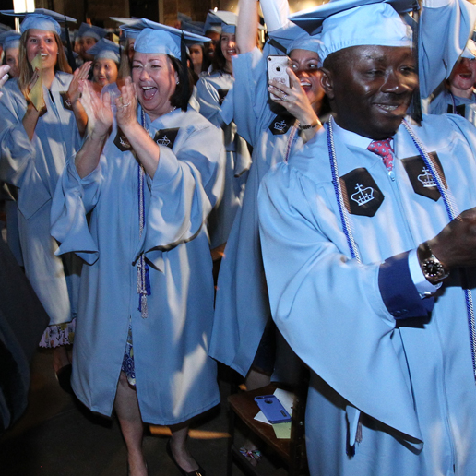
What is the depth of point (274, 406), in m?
3.006
